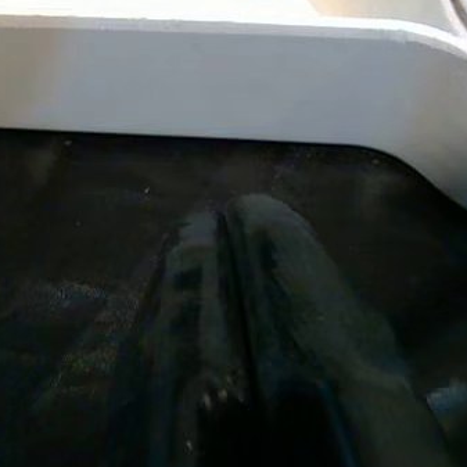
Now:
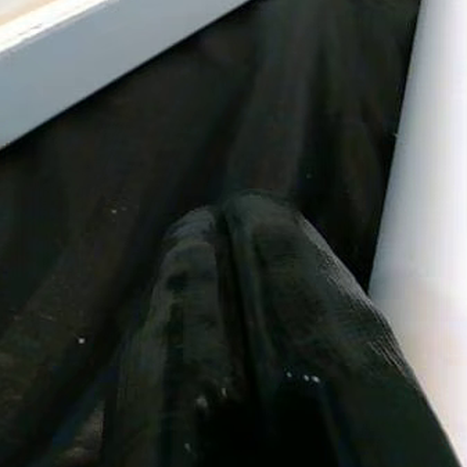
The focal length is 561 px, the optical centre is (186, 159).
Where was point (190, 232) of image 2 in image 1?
on the gripper
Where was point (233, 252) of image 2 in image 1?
on the gripper
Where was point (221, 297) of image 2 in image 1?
on the gripper
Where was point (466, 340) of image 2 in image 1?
out of view
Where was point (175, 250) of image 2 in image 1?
on the gripper
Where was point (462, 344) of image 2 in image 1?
out of view
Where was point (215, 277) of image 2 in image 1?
on the gripper
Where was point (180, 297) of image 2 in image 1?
on the gripper
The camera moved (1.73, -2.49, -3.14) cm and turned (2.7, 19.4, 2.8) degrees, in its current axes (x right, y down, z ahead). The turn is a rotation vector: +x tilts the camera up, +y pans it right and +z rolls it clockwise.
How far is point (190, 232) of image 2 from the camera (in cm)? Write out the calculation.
In image 1: it moves with the camera, so can't triangulate
Estimated depth ≈ 8.2 cm
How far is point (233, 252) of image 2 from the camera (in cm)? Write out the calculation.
In image 1: it moves with the camera, so can't triangulate
Estimated depth ≈ 7.3 cm
